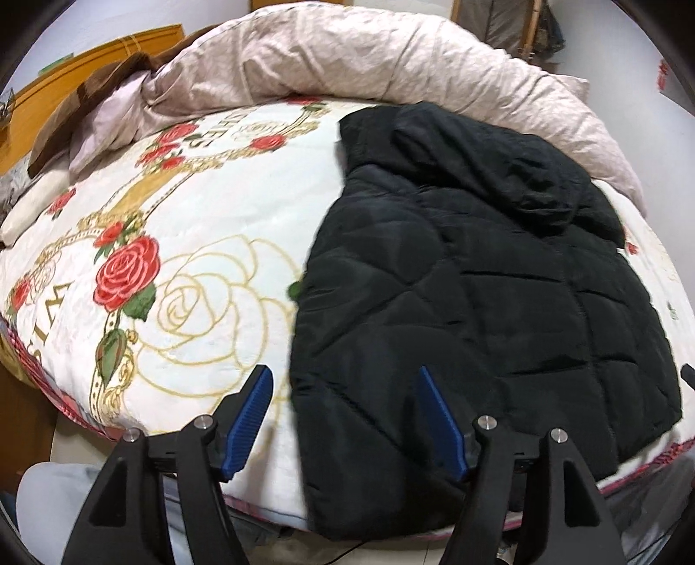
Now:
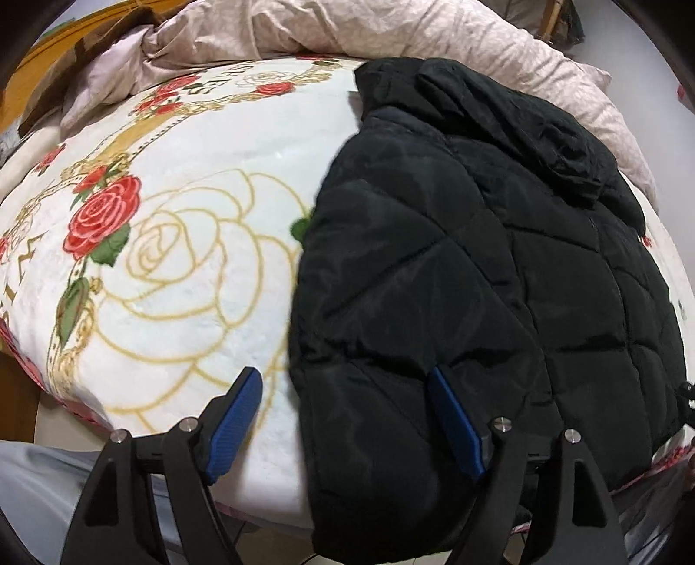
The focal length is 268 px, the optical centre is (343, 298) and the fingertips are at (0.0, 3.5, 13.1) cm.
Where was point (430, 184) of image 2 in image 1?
[395, 246]
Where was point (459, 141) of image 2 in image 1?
[429, 194]
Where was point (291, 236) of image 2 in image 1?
[288, 297]
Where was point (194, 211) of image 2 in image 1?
[209, 275]
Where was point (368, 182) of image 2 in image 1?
[345, 249]
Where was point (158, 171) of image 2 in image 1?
[172, 233]
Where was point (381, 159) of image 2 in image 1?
[355, 229]
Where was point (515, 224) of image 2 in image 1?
[473, 269]
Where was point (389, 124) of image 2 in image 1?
[366, 186]
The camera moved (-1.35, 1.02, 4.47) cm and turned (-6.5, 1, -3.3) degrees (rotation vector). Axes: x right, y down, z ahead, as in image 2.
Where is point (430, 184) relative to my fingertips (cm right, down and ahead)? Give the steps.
Same point in image 1: (395, 246)
Lens distortion: too large to triangulate
Estimated depth ≈ 14.3 cm
Right of the camera ≈ 5.1 cm
Down from the camera ≈ -6.8 cm
Offset = (right, down, depth) − fingertips = (5.1, -6.8, 14.3) − (0.0, 3.5, 13.1) = (5.1, -10.3, 1.2) cm
Between the fingers? no
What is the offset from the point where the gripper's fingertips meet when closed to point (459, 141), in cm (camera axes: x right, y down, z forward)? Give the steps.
Same point in image 1: (429, 194)
Lens distortion: too large to triangulate
Estimated depth ≈ 19.2 cm
Right of the camera ≈ 10.3 cm
Down from the camera ≈ -13.9 cm
Offset = (right, down, depth) − fingertips = (10.3, -13.9, 19.2) − (0.0, 3.5, 13.1) = (10.3, -17.4, 6.1) cm
Between the fingers? no
